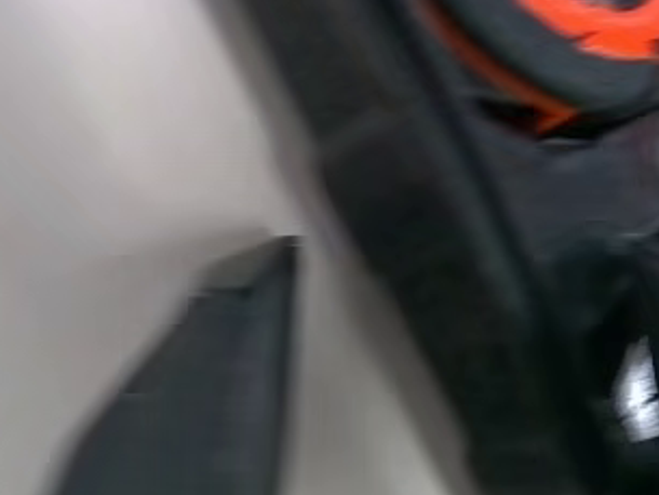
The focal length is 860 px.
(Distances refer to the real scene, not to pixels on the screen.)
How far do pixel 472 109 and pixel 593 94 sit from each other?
18 millimetres

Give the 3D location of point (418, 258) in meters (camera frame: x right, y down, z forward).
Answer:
(0.011, 0.001, 0.109)

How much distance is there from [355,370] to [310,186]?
0.082 ft

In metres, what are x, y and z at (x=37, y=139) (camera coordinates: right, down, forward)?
(-0.033, -0.012, 0.099)

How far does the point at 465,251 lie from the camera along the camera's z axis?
4.06 inches

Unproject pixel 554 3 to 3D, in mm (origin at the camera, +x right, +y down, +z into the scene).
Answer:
(29, -32, 108)

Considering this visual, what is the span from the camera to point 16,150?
97mm

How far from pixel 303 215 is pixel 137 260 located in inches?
0.92

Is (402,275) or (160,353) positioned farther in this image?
(402,275)

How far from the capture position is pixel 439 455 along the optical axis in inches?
4.49

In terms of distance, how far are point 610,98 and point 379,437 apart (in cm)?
5.4

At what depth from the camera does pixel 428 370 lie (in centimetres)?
11.3

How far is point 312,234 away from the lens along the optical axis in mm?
113

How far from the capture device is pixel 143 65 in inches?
4.17

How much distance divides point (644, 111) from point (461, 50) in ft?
0.104

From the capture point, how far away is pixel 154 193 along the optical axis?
10.3 cm

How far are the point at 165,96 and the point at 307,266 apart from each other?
2.8 cm

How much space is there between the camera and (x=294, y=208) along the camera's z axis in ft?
0.368

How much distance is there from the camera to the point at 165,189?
104 millimetres
